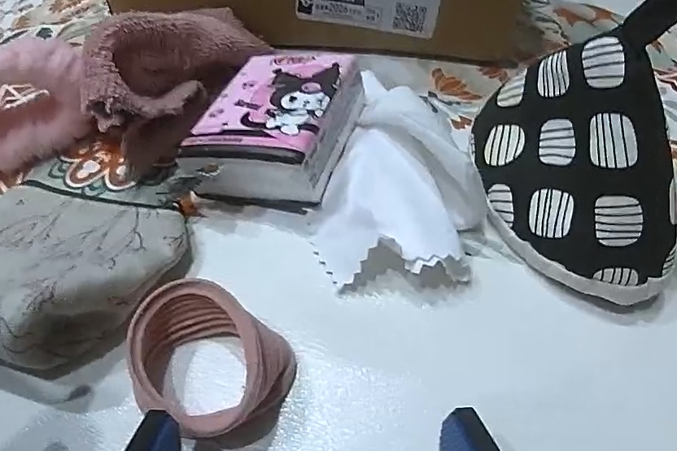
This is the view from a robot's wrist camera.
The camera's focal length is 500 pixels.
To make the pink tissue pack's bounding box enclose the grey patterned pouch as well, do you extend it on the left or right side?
Left

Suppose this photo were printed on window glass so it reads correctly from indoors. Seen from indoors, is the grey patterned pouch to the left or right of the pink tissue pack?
Left

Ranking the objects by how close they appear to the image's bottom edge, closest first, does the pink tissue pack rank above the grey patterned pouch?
No

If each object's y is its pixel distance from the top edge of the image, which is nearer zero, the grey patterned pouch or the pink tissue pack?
The pink tissue pack

